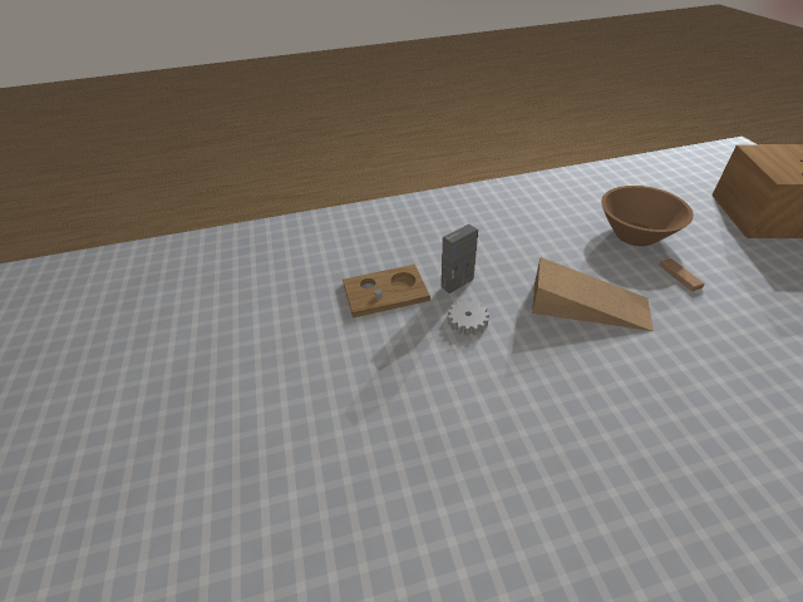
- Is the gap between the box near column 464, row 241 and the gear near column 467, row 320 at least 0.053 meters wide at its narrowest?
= No
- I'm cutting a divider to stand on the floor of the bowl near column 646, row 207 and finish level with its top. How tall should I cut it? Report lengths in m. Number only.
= 0.039
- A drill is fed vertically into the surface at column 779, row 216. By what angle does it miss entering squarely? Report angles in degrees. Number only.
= 90
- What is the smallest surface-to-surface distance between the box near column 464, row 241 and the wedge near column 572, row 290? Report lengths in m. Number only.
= 0.070
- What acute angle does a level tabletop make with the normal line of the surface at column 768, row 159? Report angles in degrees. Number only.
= 90
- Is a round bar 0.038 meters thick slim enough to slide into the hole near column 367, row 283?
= No
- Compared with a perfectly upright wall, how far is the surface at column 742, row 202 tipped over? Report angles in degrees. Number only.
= 0
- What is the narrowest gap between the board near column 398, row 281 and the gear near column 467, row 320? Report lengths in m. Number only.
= 0.030
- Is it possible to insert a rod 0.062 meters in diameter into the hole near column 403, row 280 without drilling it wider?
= No
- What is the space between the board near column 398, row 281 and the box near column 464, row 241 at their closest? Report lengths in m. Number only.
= 0.019
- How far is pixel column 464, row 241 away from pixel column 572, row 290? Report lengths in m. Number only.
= 0.126
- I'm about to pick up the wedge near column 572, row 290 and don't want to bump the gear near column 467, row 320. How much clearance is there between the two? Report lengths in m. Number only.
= 0.050
